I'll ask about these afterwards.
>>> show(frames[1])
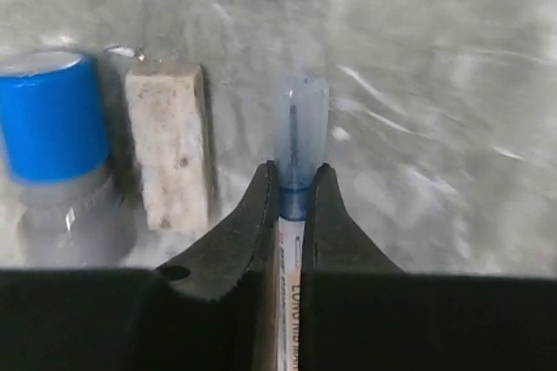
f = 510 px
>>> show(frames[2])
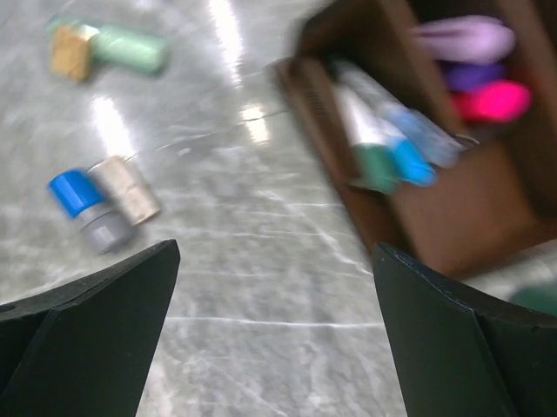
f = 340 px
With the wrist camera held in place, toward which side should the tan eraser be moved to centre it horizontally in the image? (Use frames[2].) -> Right.
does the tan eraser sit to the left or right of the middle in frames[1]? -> Left.
